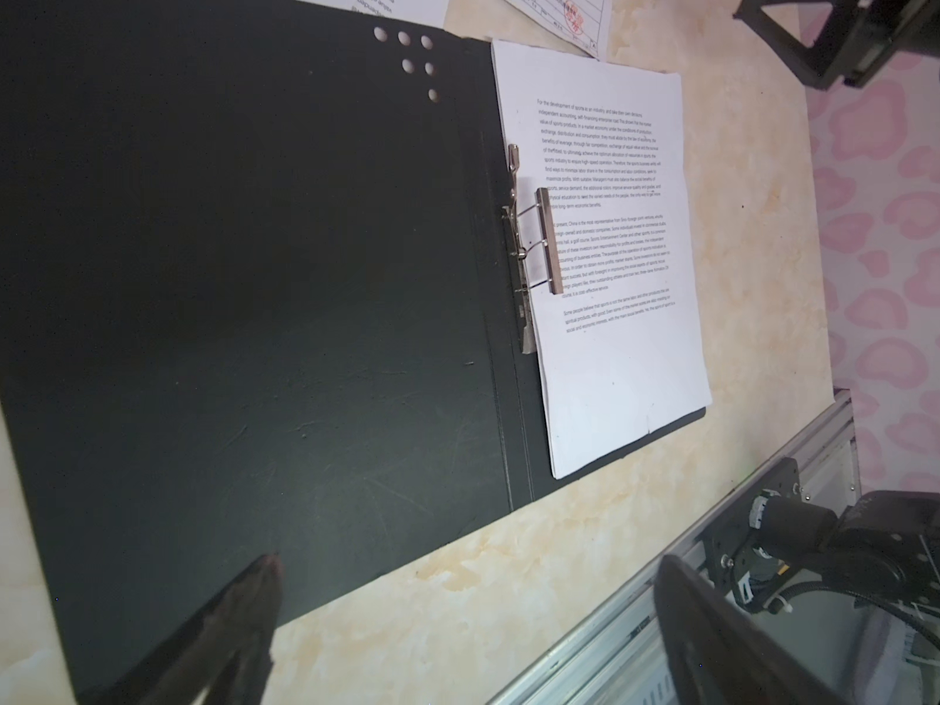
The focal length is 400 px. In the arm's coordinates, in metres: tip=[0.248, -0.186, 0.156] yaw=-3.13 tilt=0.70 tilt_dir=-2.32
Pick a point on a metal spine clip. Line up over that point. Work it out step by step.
Metal spine clip: pixel (512, 214)
Going straight down, the gripper lands at: (331, 456)
Offset right in the picture ~ 0.120 m
Offset up in the picture ~ 0.145 m
Picture right, in the arm's axes = (cos(yaw), sin(yaw)) = (cos(-3.13), sin(-3.13)) = (-1.000, -0.012)
Picture up, in the arm's axes = (-sin(yaw), cos(yaw)) = (0.012, -1.000)
Move = offset right * picture right + offset up * picture up = 0.120 * (-1.000, -0.012) + 0.145 * (0.012, -1.000) = (-0.118, -0.146) m
New position = tip + move = (0.248, -0.186) + (-0.118, -0.146) = (0.130, -0.332) m
Length of the move = sqrt((-0.118)**2 + (-0.146)**2) = 0.188 m
Lined up to begin with (within 0.02 m)? 0.188 >= 0.02, so no
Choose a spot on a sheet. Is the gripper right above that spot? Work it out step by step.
Sheet: pixel (590, 116)
Going straight down, the gripper lands at: (331, 456)
Offset right in the picture ~ 0.203 m
Offset up in the picture ~ 0.236 m
Picture right, in the arm's axes = (cos(yaw), sin(yaw)) = (cos(-3.13), sin(-3.13)) = (-1.000, -0.012)
Picture up, in the arm's axes = (-sin(yaw), cos(yaw)) = (0.012, -1.000)
Move = offset right * picture right + offset up * picture up = 0.203 * (-1.000, -0.012) + 0.236 * (0.012, -1.000) = (-0.200, -0.238) m
New position = tip + move = (0.248, -0.186) + (-0.200, -0.238) = (0.048, -0.424) m
Length of the move = sqrt((-0.200)**2 + (-0.238)**2) = 0.311 m
Lined up (within 0.02 m)? 0.311 >= 0.02, so no
